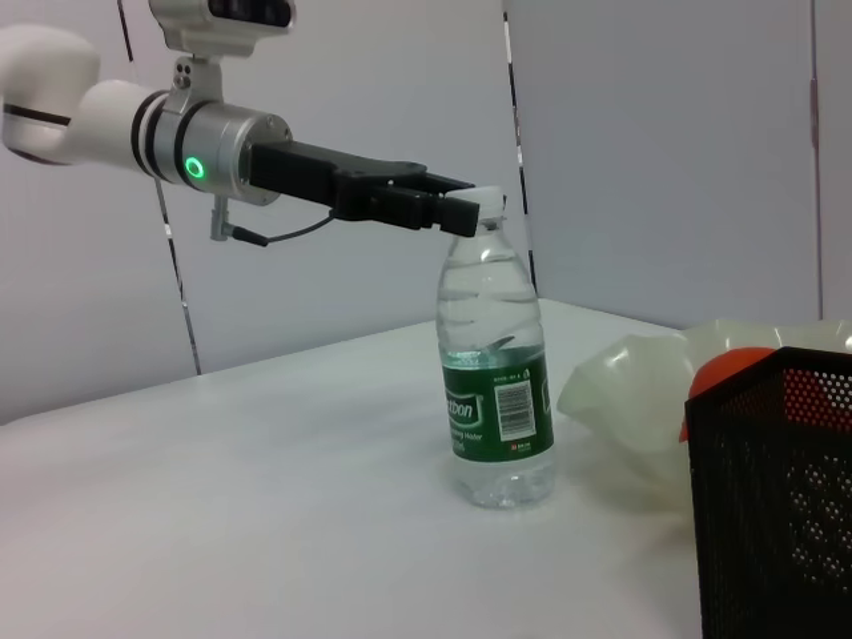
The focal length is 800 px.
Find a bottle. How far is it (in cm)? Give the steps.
Location: (489, 313)
Edge pixels: (474, 189), (510, 507)
Span in pixels = √((510 - 474)² + (507 - 189)²) = 320 px
Physical span ≈ 17.7 cm
Distance from the camera = focal length × physical span / span in pixels = 800 × 17.7 / 320 = 44.2 cm
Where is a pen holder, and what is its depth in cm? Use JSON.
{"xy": [770, 431], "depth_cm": 26.3}
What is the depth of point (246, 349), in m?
0.877
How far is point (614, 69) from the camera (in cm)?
76.5
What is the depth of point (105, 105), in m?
0.481
